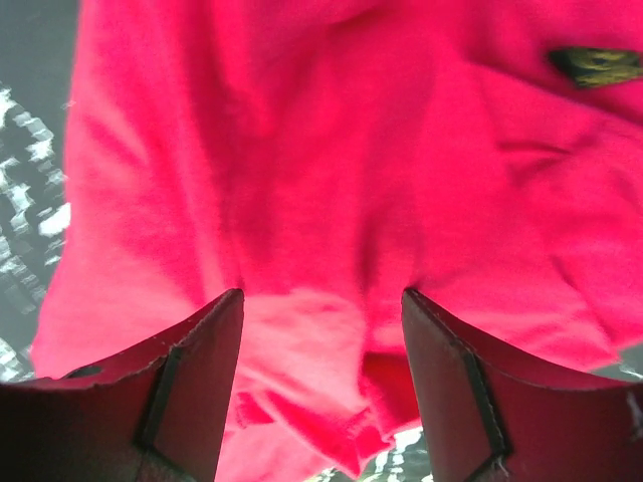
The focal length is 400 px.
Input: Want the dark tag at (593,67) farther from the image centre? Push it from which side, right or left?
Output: left
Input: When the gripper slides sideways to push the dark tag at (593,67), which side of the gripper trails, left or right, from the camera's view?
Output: left
